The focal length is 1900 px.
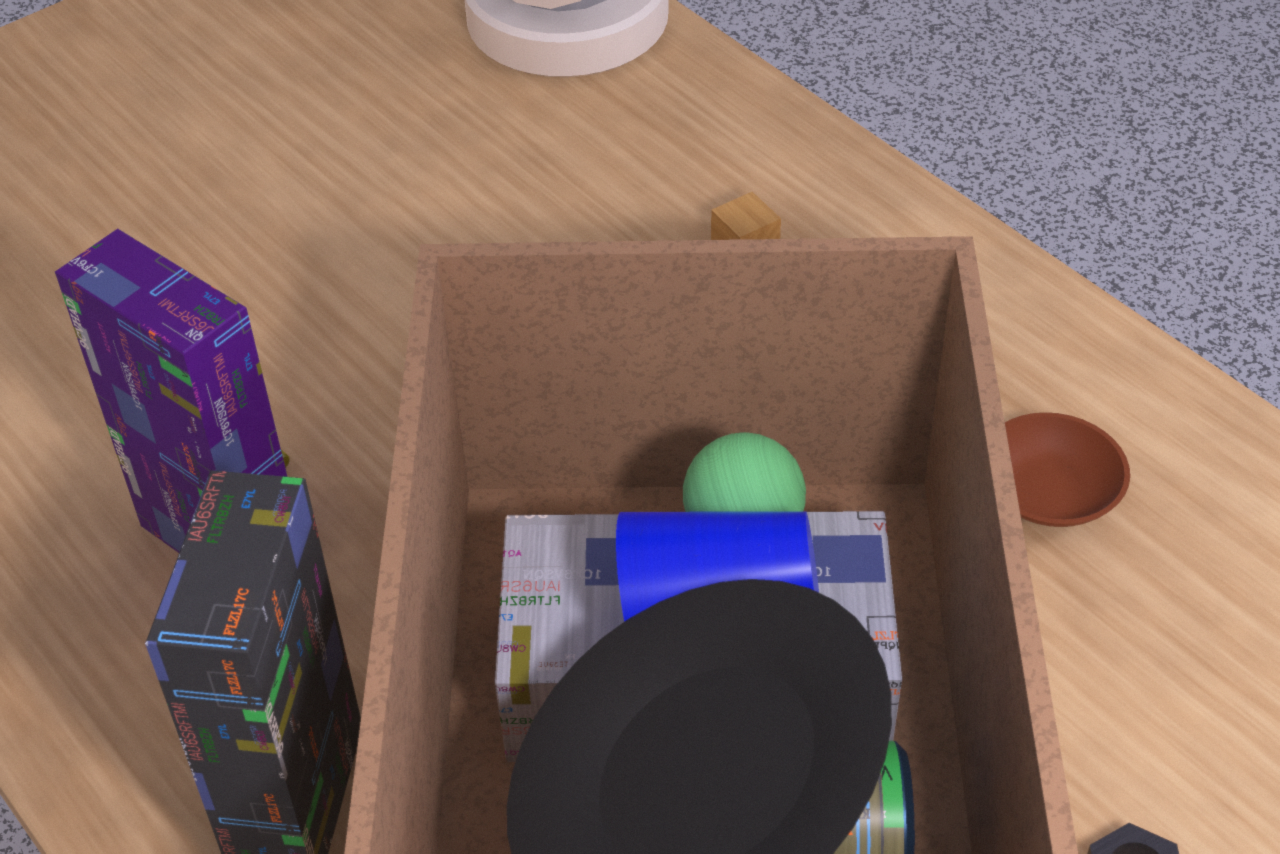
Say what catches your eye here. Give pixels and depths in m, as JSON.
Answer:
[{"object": "plate", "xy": [709, 731], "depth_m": 0.757}]

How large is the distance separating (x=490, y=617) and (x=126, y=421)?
20.3cm

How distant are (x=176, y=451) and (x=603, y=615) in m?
0.220

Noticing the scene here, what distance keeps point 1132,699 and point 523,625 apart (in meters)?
0.298

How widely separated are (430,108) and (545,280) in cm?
37.8

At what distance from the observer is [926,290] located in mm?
904

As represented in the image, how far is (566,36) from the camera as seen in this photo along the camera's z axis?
1233 millimetres

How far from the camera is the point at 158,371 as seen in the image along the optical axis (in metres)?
0.860

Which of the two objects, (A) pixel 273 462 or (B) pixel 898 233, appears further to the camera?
(B) pixel 898 233

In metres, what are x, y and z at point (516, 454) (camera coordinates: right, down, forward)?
(-0.065, 0.014, 0.992)

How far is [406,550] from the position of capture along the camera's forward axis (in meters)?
0.777

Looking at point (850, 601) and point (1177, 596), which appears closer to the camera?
point (850, 601)

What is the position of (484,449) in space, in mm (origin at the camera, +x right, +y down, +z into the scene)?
(-81, 12, 989)

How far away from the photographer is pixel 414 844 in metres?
0.790

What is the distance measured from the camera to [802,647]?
0.755 meters

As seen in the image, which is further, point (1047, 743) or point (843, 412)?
point (843, 412)

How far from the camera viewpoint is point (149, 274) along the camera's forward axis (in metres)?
0.865

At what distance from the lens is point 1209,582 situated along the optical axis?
0.962 meters
